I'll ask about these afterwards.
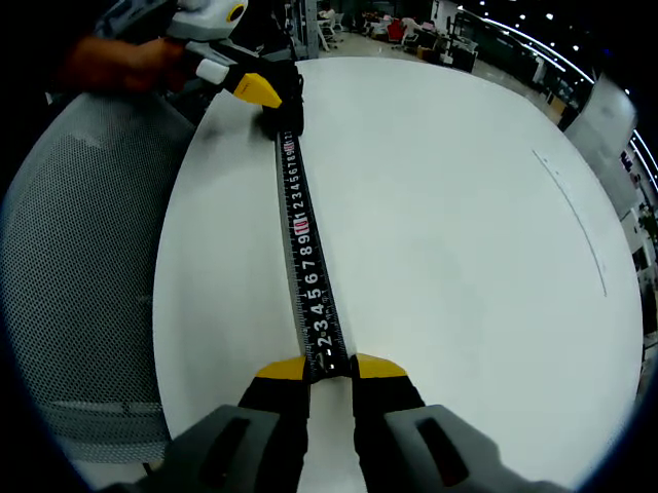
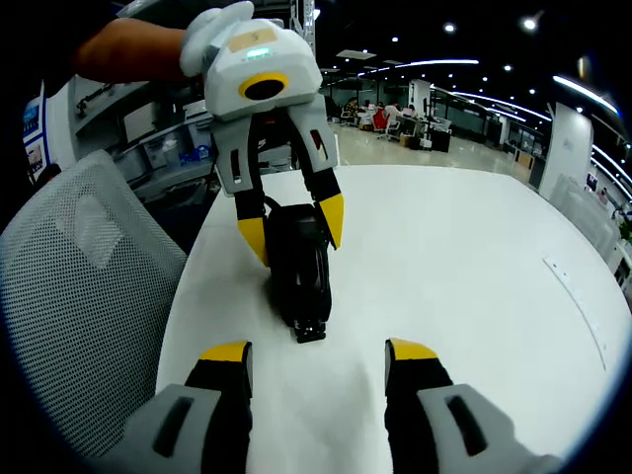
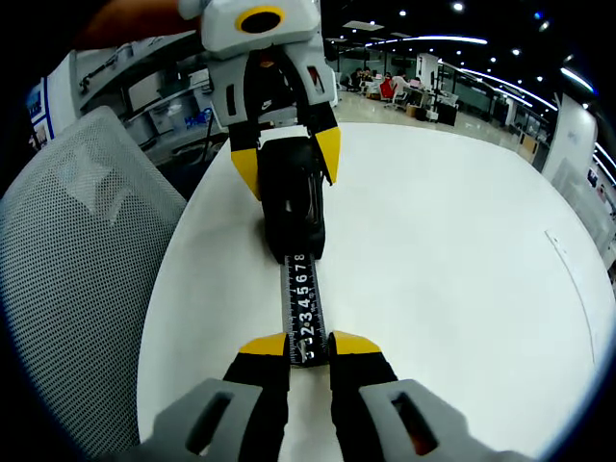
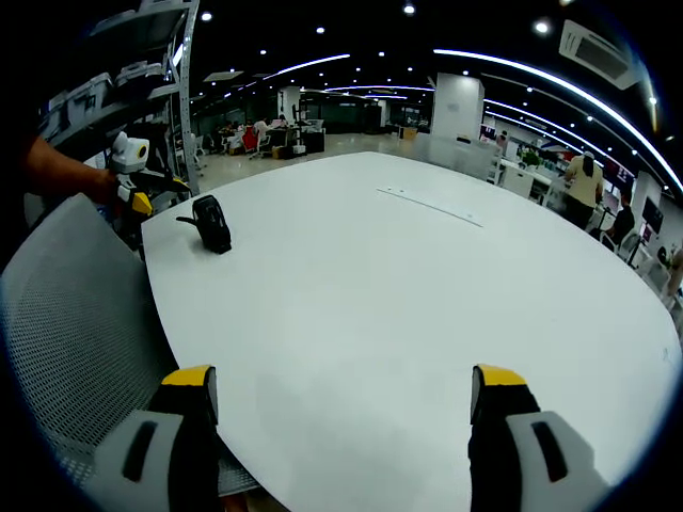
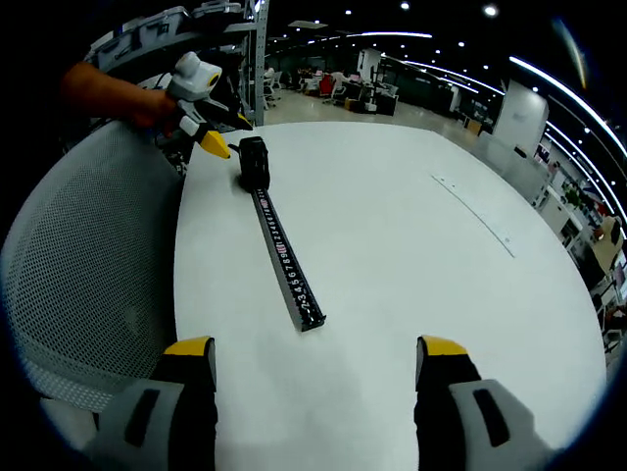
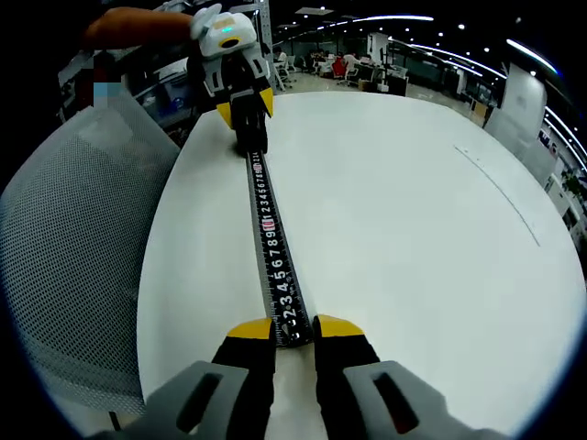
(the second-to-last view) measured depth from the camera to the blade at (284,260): 237mm.
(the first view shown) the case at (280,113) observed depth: 190mm.
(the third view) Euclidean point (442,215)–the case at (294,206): 181mm.
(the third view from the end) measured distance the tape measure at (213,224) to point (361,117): 6681mm.
